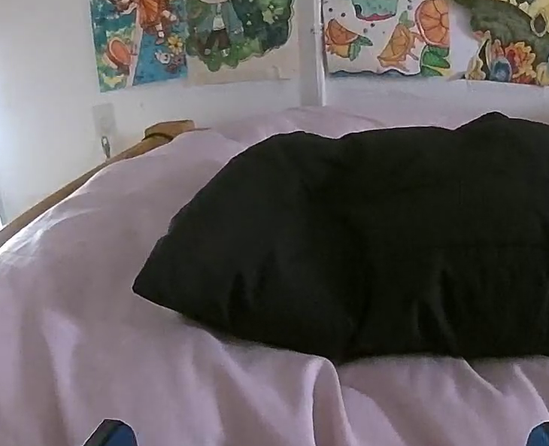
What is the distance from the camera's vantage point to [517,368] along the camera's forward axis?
9.18 inches

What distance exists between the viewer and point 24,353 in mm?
267

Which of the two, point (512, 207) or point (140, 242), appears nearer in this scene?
point (512, 207)

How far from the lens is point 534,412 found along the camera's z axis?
204 mm

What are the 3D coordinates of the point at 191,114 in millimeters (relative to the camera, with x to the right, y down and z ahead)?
(-196, -255, 1048)

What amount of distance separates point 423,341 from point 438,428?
0.05m

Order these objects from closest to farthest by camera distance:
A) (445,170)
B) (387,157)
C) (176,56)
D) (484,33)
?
(445,170) → (387,157) → (484,33) → (176,56)

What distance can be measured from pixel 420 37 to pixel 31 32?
0.97 m

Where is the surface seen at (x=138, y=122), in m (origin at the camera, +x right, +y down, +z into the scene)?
(-0.335, -0.252, 1.082)

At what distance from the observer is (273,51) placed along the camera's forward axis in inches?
37.41

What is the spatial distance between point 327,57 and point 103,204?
0.63 meters

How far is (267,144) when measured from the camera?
1.371ft

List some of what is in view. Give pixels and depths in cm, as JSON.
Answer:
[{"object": "black garment", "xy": [476, 241], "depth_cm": 24.4}]

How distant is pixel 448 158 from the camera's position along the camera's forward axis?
321 millimetres

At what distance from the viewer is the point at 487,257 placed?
237 millimetres

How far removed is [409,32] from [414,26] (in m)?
0.02

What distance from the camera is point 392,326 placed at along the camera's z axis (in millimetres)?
246

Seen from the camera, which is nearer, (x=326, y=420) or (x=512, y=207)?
(x=326, y=420)
